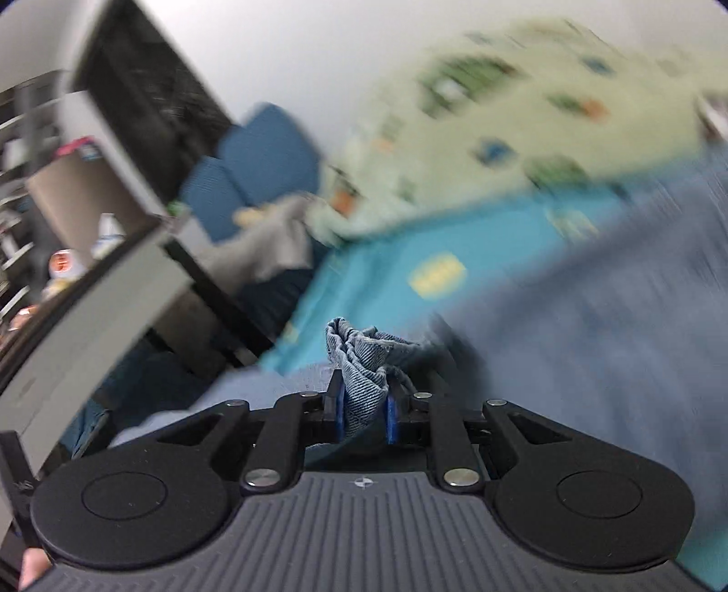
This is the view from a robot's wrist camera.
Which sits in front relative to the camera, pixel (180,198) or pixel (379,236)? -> I'd say pixel (379,236).
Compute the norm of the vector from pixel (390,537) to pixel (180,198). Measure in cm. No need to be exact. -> It's about 192 cm.
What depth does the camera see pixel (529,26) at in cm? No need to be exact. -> It's about 59 cm away.
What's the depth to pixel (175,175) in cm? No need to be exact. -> The depth is 152 cm.
